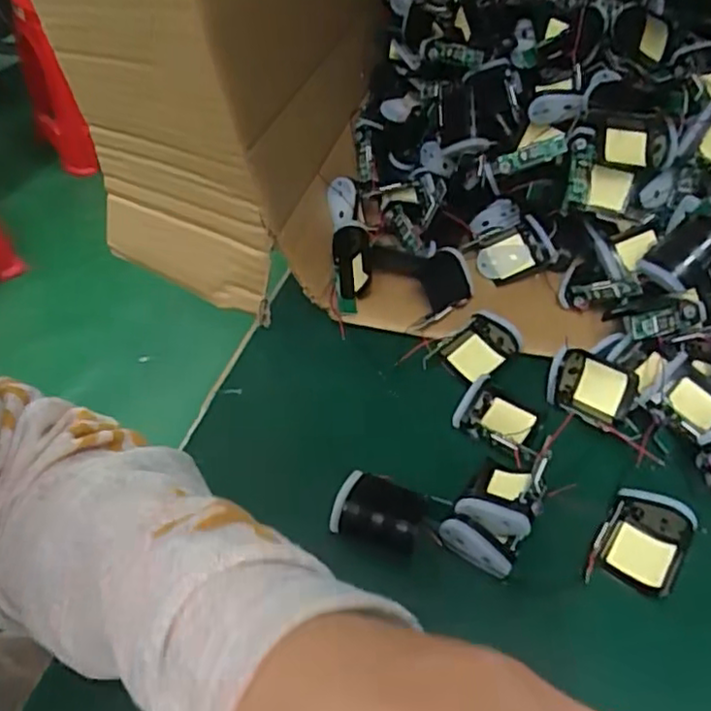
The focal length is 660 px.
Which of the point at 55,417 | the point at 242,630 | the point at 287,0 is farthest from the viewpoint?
the point at 287,0

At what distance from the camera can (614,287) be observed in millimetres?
397

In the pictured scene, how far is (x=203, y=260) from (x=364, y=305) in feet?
0.38

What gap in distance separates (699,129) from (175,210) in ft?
1.12

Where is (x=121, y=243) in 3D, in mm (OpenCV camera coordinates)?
(-184, -88, 512)

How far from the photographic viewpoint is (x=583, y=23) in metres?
0.46

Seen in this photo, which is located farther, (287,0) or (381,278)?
(287,0)

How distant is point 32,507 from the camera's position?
0.27 metres

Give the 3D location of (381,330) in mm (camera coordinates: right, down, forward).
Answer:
(17, -17, 430)

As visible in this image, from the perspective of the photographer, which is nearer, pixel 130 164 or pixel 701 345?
pixel 701 345

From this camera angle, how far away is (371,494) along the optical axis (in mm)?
331

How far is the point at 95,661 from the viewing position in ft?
0.82

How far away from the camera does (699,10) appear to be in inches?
18.48

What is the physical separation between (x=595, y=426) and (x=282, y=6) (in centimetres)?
48.0

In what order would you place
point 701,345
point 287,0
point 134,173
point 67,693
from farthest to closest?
point 287,0 → point 134,173 → point 701,345 → point 67,693

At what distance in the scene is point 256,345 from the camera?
0.43 m

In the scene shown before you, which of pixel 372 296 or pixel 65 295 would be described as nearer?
pixel 372 296

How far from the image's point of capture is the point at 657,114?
0.41 meters

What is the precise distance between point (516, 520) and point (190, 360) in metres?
1.49

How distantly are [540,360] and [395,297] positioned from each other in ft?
0.34

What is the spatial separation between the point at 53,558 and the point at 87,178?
6.568 ft

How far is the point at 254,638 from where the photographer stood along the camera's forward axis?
0.17m

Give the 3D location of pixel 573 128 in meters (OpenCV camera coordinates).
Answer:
(0.143, -0.149, 0.430)
